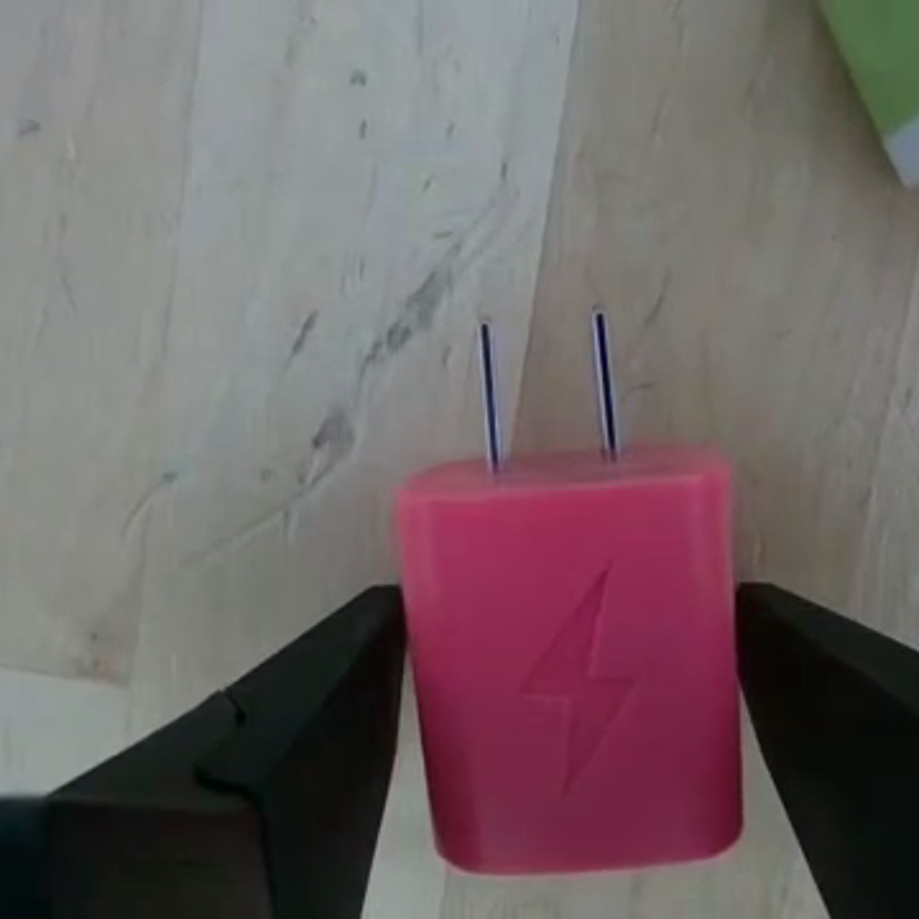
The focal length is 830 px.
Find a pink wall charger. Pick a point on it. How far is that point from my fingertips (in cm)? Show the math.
Where the fingertips would meet: at (568, 612), depth ≈ 11.0 cm
Pink wall charger: at (573, 670), depth ≈ 8.7 cm
Ahead = object depth − fingertip depth = 8.7 − 11.0 = -2.3 cm
Right of the fingertips ≈ -0.2 cm
Down from the fingertips ≈ 0.2 cm
Total distance = √(ahead² + right² + down²) = √((-2.3)² + (-0.2)² + 0.2²) = 2.3 cm
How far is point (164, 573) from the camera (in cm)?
11.0
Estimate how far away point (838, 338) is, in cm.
10.2
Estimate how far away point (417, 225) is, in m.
0.101
